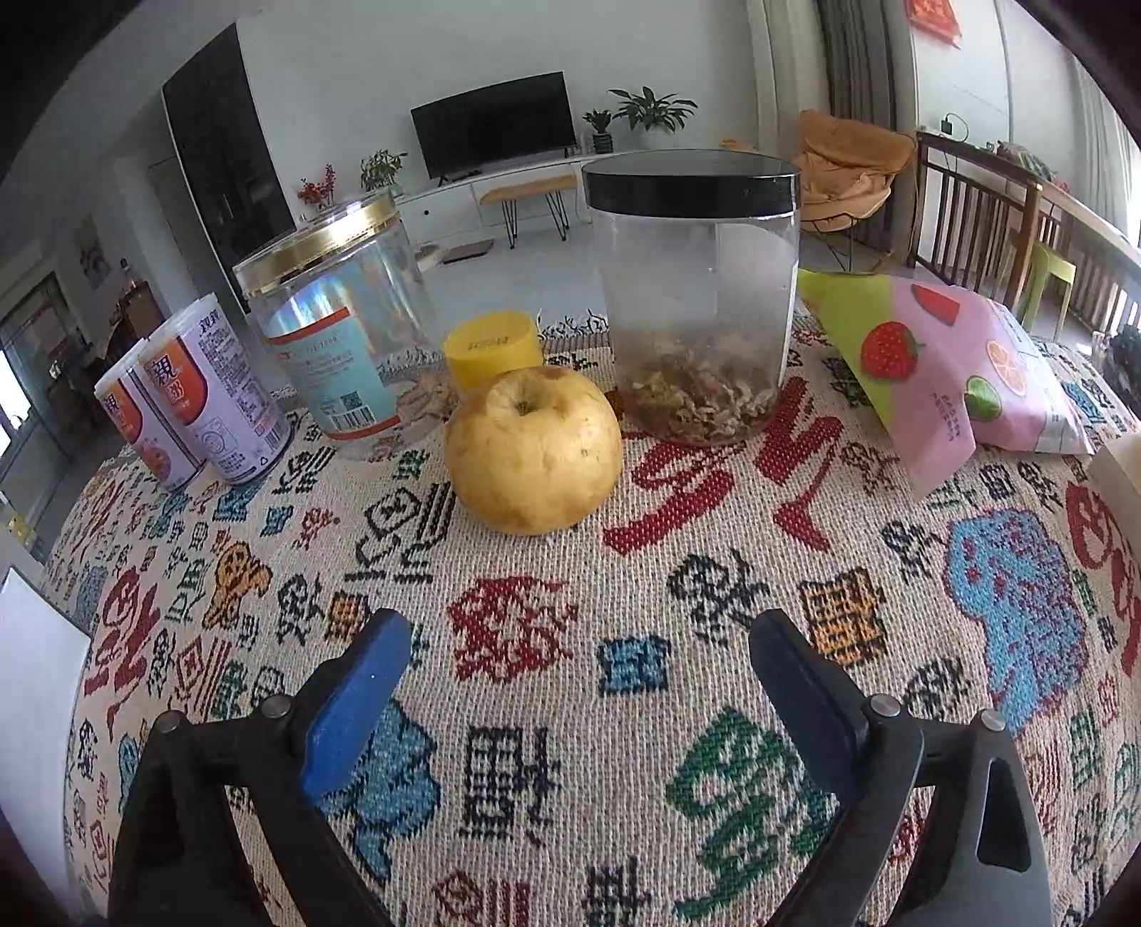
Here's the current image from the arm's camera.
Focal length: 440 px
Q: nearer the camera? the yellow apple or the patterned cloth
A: the patterned cloth
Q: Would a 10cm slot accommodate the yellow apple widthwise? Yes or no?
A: yes
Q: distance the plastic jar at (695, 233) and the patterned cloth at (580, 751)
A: about 17.0cm
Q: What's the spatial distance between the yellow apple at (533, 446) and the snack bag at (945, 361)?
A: about 17.4cm
